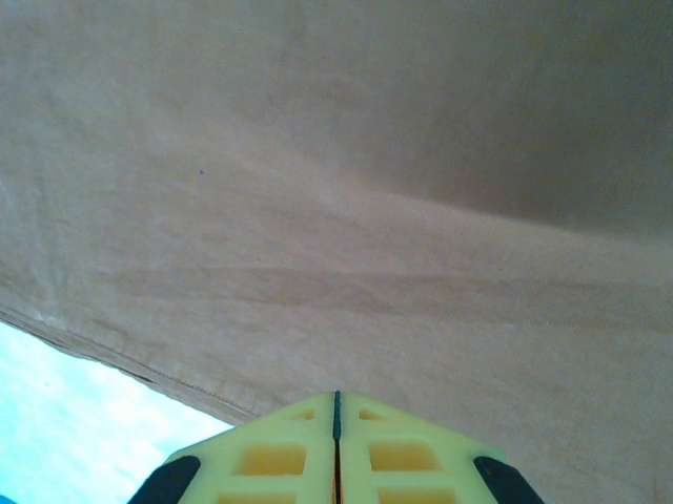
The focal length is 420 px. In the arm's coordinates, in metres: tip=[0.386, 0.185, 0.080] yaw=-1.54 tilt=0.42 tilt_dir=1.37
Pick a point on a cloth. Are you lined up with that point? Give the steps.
Cloth: pixel (337, 210)
Going straight down, the gripper lands at: (411, 291)
Offset right in the image ≈ -0.029 m
Offset up in the image ≈ 0.029 m
Image right, in the arm's axes = (cos(yaw), sin(yaw)) = (cos(-1.54), sin(-1.54)) = (0.031, -1.000)
Image up, in the arm's axes = (-sin(yaw), cos(yaw)) = (1.000, 0.031)
Move = offset right · image right + offset up · image up = -0.029 · (0.031, -1.000) + 0.029 · (1.000, 0.031) = (0.028, 0.030) m
Target = tip + move = (0.386, 0.185) + (0.028, 0.030) = (0.414, 0.215) m
Distance to move = √(0.028² + 0.030²) = 0.041 m
Lined up (within 0.02 m)? 0.041 ≥ 0.02, so no
